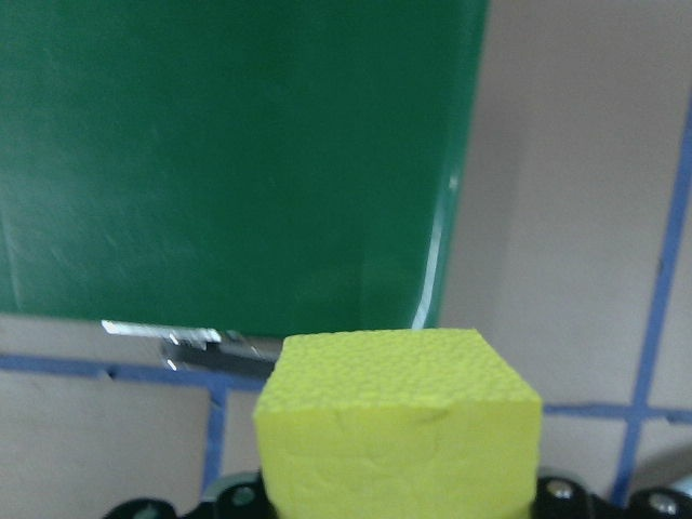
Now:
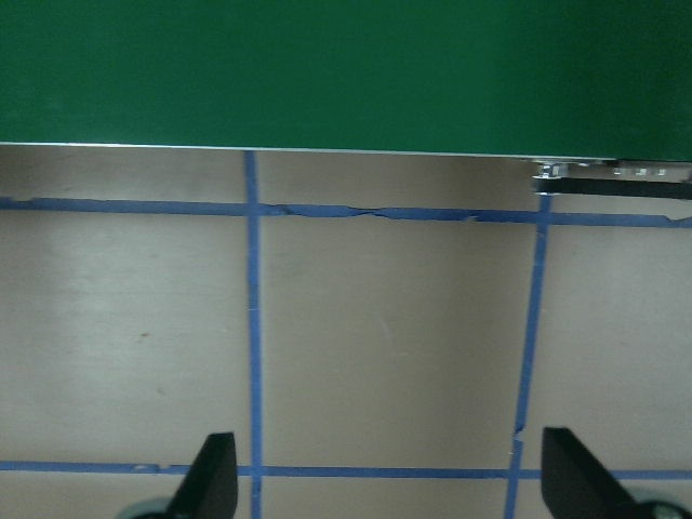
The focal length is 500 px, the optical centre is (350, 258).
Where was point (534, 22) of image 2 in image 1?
[85, 102]
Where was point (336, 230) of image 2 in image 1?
out of view
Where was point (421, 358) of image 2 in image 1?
out of view
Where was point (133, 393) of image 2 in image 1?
out of view
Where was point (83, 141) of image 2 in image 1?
out of view
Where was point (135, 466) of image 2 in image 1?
out of view
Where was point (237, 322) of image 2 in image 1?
out of view
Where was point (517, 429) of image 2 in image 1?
out of view
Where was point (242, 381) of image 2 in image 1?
out of view
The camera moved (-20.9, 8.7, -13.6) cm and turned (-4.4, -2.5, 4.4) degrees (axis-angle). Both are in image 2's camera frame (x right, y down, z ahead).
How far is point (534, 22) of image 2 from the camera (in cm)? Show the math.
Match in image 1: (85, 102)
Lens distortion: small
Corrected for the turn = (85, 102) rotated by (4.4, 2.5, -4.4) degrees = (93, 83)
Parallax in x = 93 - 534 = -441 px
Pixels from centre = 93 - 350 = -257 px
Depth = (focal length * move right - pixels from centre * move ahead) / parallax = (500 * (-20.9) - (-257) * (-13.6)) / (-441) = (-10450 - 3495.2) / (-441) = -13945.2 / (-441) = 31.6 cm
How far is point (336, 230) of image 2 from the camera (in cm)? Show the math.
Match in image 1: out of view, so can't triangulate
Depth: about 41.4 cm
